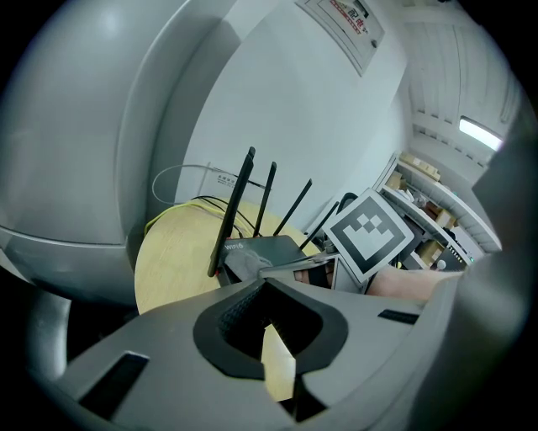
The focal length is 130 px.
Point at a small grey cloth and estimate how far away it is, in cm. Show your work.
Position in the image: (245, 263)
Edges: (235, 274), (256, 253)
Apparent size = √((256 - 235)² + (274 - 253)²) = 30 px
True size ≈ 5.0 cm
Depth = focal length × true size / apparent size = 130 × 5.0 / 30 = 21.7 cm
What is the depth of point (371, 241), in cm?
9.0
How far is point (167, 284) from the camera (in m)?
0.158
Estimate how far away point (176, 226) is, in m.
0.258
